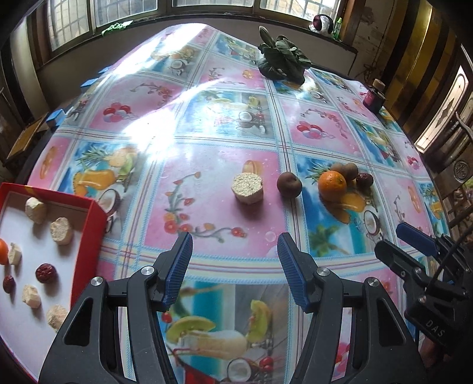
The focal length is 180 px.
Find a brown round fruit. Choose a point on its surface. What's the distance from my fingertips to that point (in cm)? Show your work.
Where the fingertips would meet: pixel (233, 240), depth ≈ 13.1 cm
Brown round fruit: pixel (289, 185), depth ≈ 16.4 cm
Ahead = object depth - fingertip depth = 16.4 - 13.1 = 3.3 cm
Right of the fingertips ≈ 5.1 cm
Down from the fingertips ≈ -4.2 cm
Straight-line distance = √(ahead² + right² + down²) = √(3.3² + 5.1² + (-4.2)²) = 7.4 cm
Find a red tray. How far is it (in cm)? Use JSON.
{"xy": [92, 233], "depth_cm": 11.5}
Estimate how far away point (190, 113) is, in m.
0.238
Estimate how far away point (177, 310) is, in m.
0.115
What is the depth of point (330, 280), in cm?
6.6
